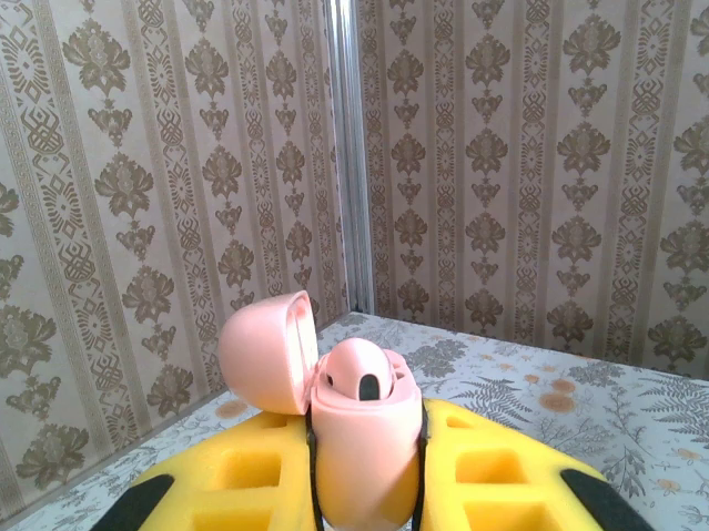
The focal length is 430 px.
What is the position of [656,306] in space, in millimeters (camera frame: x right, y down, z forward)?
(435, 59, 613)

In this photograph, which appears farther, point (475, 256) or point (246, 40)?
point (475, 256)

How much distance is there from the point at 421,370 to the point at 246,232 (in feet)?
1.087

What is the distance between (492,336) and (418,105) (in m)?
0.426

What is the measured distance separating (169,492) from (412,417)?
3.9cm

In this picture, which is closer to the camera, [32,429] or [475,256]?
[32,429]

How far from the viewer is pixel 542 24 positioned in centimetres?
60.3

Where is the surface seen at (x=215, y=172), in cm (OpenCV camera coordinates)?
(-19.3, -13.0, 60.3)

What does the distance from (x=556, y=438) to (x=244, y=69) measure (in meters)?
0.627

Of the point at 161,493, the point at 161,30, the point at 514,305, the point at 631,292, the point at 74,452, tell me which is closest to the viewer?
the point at 161,493

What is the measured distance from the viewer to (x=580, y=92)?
1.961ft

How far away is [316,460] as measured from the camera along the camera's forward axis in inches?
2.74

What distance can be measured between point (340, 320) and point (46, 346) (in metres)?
0.468

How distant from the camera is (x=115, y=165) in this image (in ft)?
1.609

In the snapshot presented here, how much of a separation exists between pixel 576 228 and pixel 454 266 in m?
0.212

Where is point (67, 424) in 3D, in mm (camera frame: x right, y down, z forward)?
(-317, 175, 474)

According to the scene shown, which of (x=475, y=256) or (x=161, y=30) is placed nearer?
(x=161, y=30)

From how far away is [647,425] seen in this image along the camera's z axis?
1.556ft

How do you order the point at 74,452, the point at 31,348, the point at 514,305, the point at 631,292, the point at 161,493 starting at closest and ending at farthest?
the point at 161,493 → the point at 31,348 → the point at 74,452 → the point at 631,292 → the point at 514,305

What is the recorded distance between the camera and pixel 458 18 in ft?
2.177

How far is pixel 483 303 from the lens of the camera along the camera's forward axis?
30.23 inches

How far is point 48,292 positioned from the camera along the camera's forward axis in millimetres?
448

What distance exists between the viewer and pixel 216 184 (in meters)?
0.605
